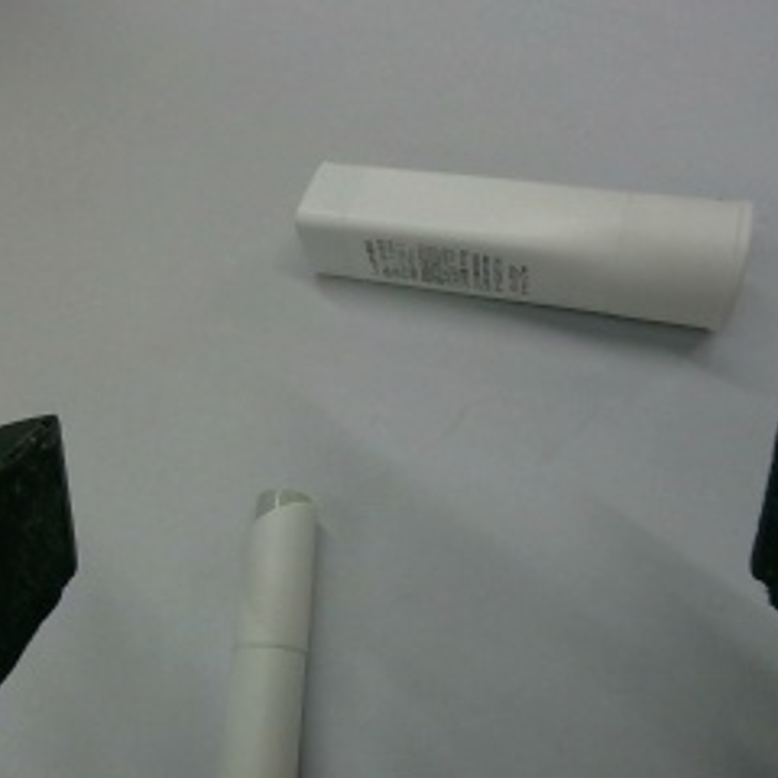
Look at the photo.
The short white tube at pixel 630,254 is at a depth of 12.9 centimeters.
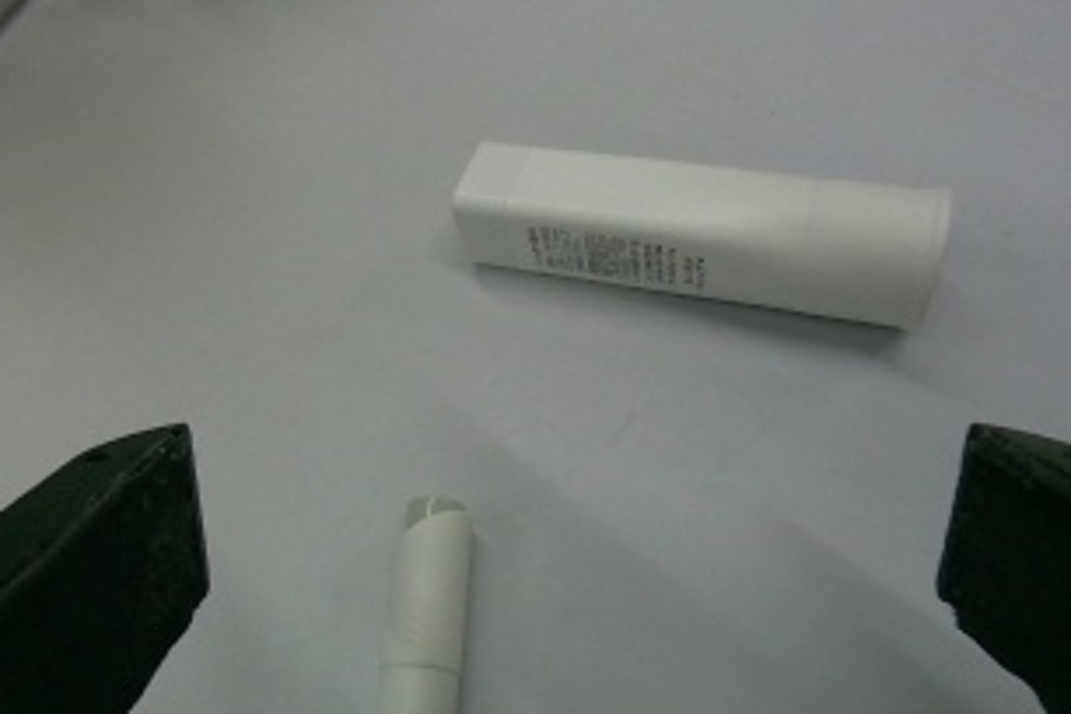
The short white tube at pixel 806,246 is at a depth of 12.9 centimeters.
